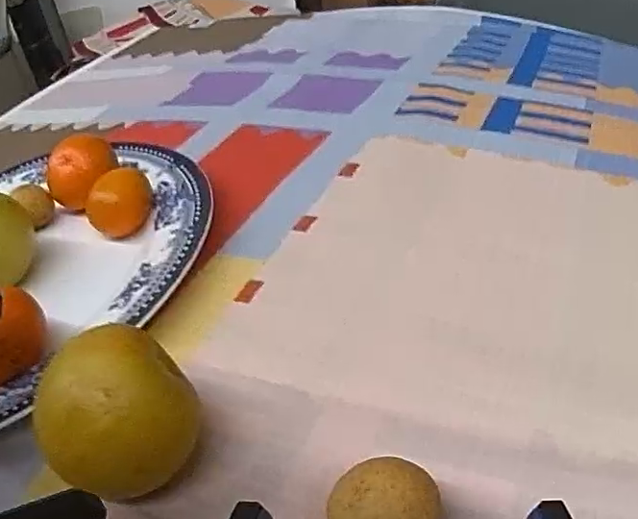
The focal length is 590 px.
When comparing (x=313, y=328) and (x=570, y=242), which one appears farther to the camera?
(x=570, y=242)

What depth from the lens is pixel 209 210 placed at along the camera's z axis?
257 mm

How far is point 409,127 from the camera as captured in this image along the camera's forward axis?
0.337 metres

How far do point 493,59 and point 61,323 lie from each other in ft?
1.196

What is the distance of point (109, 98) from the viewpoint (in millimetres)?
454

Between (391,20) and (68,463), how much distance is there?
0.504m

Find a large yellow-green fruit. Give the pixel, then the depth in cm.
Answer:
(117, 410), 14.0 cm

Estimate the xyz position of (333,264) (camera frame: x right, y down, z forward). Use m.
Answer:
(0.006, 0.002, 0.239)

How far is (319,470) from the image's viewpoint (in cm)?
16.4

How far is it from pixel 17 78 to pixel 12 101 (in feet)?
0.271

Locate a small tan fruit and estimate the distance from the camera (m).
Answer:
[383,511], 0.127 m

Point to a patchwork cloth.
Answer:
[535,290]

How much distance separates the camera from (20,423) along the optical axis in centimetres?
18.9

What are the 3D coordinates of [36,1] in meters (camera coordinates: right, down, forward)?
(-0.904, -0.840, 1.605)

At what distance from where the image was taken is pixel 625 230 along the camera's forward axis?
0.793 feet

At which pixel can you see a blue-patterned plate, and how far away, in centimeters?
(184, 233), 24.8 centimeters

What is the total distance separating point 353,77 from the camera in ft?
1.356

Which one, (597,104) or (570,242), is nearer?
(570,242)

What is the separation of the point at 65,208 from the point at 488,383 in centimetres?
24.1

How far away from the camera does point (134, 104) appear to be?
43.1cm

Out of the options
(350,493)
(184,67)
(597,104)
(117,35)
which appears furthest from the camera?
(117,35)
